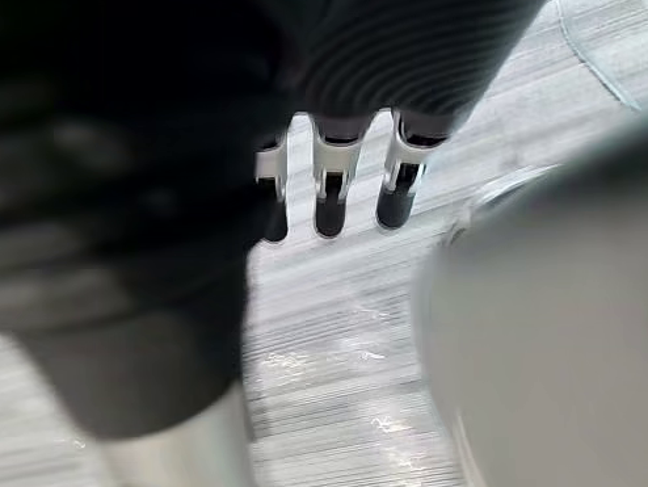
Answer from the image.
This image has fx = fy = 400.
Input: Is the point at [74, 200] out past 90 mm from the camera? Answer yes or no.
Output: no
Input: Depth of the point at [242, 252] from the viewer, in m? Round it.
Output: around 0.06 m
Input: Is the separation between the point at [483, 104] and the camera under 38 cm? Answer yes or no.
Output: no
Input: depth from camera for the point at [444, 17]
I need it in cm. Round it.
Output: around 7 cm
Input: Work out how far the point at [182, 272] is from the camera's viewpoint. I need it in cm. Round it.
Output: around 5 cm
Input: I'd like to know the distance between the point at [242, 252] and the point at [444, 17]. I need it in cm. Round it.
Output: around 5 cm
